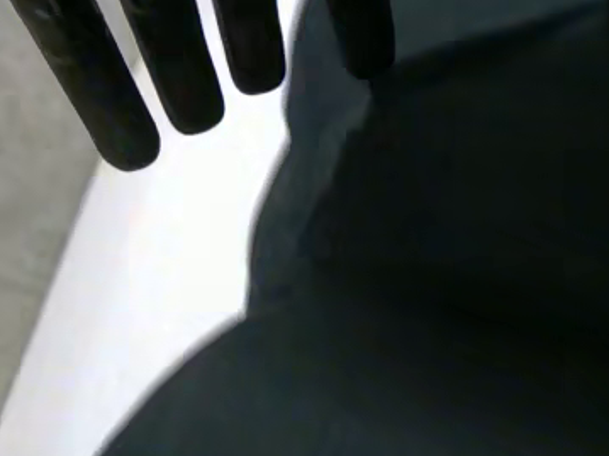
viewer distance to the surface at column 136, row 324 (centimetres): 39.1
the surface at column 131, row 197 distance to camera (centimetres): 50.8
the surface at column 4, row 383 vs the surface at column 100, row 375 closest: surface at column 100, row 375
the surface at column 155, row 324 range from camera (centimetres): 36.9
range to the surface at column 122, row 407 (centimetres): 36.0
distance the surface at column 155, row 324 to the surface at column 134, row 228 (centimetres): 11.9
the surface at column 134, row 228 camera distance (centimetres): 47.0
